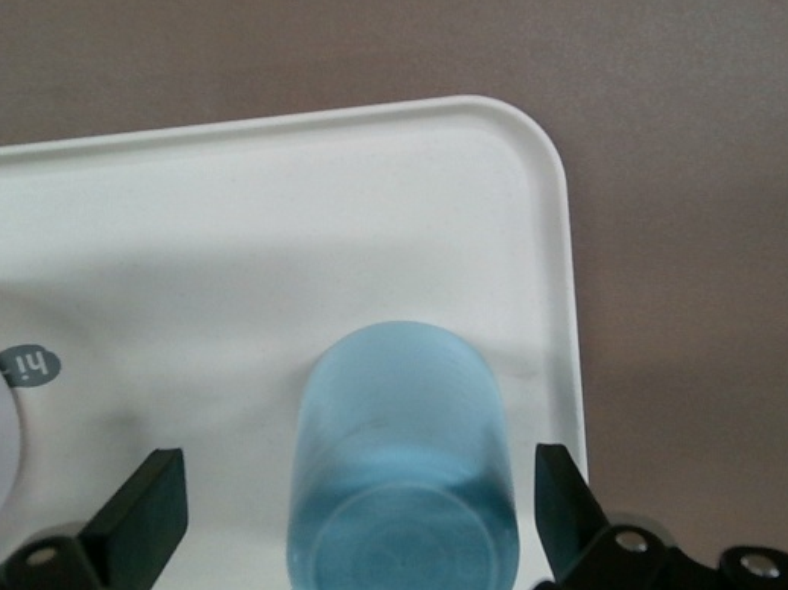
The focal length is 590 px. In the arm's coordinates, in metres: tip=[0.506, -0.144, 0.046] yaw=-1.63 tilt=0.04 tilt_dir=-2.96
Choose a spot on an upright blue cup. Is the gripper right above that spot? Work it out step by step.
Upright blue cup: at (403, 464)
Spot straight below the gripper: (363, 457)
Error right in the image ≈ 0.011 m
Error up in the image ≈ 0.015 m
Image right, in the arm's axes = (cos(yaw), sin(yaw)) = (cos(-1.63), sin(-1.63)) = (-0.059, -0.998)
Image up, in the arm's axes = (-sin(yaw), cos(yaw)) = (0.998, -0.059)
Move = error right × image right + error up × image up = 0.011 × (-0.059, -0.998) + 0.015 × (0.998, -0.059) = (0.014, -0.012) m
New position = tip + move = (0.506, -0.144) + (0.014, -0.012) = (0.520, -0.156) m
Distance to move = √(0.014² + (-0.012)²) = 0.018 m
Lined up (within 0.02 m)? 0.018 < 0.02, so yes
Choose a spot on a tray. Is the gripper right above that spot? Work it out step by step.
Tray: at (411, 183)
Spot straight below the gripper: (363, 457)
Error right in the image ≈ 0.016 m
Error up in the image ≈ 0.074 m
Image right, in the arm's axes = (cos(yaw), sin(yaw)) = (cos(-1.63), sin(-1.63)) = (-0.059, -0.998)
Image up, in the arm's axes = (-sin(yaw), cos(yaw)) = (0.998, -0.059)
Move = error right × image right + error up × image up = 0.016 × (-0.059, -0.998) + 0.074 × (0.998, -0.059) = (0.073, -0.020) m
New position = tip + move = (0.506, -0.144) + (0.073, -0.020) = (0.579, -0.164) m
Distance to move = √(0.073² + (-0.020)²) = 0.076 m
Lined up (within 0.02 m)? 0.076 ≥ 0.02, so no
